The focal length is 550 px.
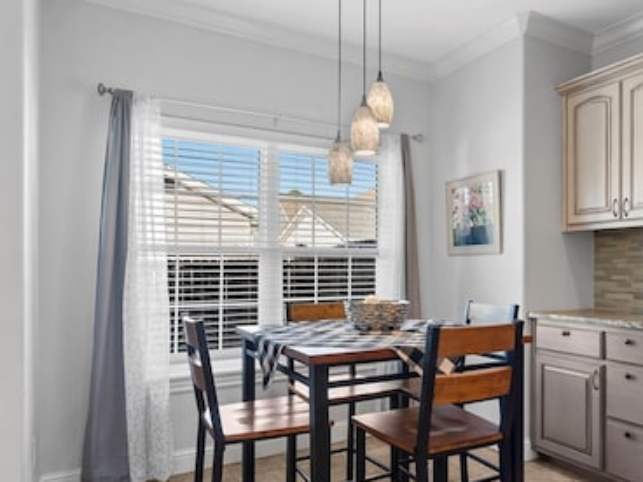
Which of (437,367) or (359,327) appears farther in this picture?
(359,327)

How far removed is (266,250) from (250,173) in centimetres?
50

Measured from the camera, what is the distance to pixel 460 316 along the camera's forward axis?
3889 millimetres

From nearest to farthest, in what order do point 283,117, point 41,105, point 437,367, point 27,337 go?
1. point 437,367
2. point 27,337
3. point 41,105
4. point 283,117

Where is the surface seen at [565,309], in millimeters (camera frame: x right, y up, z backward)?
(1562, -442, -3365)

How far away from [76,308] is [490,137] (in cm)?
268

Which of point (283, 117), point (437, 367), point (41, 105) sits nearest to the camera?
point (437, 367)

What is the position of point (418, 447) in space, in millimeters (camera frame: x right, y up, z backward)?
(309, -656, -1692)

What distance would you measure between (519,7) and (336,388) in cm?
246

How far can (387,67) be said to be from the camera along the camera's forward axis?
4027 millimetres

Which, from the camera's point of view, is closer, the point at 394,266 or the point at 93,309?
the point at 93,309

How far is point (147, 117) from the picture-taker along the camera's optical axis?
3.23m

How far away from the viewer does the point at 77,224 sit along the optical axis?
3.11 meters

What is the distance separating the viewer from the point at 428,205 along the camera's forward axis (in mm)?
4123

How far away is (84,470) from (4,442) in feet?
3.44

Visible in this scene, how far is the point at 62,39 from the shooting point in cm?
314

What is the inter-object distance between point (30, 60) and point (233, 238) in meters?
1.44

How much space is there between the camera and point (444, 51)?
12.8 ft

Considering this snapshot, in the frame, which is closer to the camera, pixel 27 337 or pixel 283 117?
pixel 27 337

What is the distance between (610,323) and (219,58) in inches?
107

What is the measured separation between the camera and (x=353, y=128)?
2.31 metres

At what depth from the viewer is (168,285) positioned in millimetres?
3318

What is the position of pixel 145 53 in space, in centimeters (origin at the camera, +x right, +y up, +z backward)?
(-98, 106, -332)
